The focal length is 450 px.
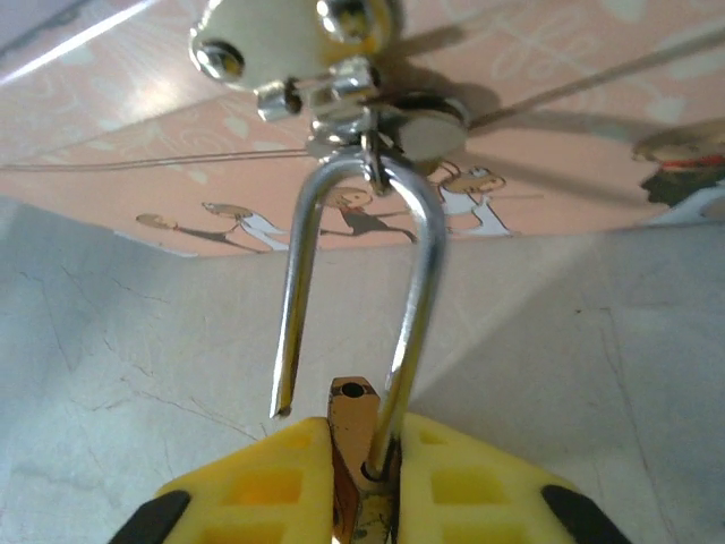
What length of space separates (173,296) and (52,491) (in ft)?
0.302

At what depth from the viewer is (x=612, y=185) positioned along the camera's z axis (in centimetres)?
7.7

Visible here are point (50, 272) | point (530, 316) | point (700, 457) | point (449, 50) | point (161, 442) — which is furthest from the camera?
point (50, 272)

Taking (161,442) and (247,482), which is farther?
(161,442)

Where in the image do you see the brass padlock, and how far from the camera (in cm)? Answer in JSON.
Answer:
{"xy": [355, 419], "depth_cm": 8.6}

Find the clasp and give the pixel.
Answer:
(339, 90)

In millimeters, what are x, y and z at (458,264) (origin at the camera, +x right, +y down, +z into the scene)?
(25, -2, 110)

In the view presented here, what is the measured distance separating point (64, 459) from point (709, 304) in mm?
212

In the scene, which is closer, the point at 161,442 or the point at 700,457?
the point at 700,457

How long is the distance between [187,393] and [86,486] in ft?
0.194

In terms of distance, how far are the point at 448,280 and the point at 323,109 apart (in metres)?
0.064

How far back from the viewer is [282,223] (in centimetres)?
11.6

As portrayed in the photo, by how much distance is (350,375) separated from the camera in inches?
4.62

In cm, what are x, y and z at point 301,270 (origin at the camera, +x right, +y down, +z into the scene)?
(-0.9, -0.1, 7.1)

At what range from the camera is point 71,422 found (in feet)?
0.576

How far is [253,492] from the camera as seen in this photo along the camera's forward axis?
0.072 meters

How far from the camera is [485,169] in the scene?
0.078 m

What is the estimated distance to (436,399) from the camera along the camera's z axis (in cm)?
10.4

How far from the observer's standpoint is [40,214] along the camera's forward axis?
0.236 meters
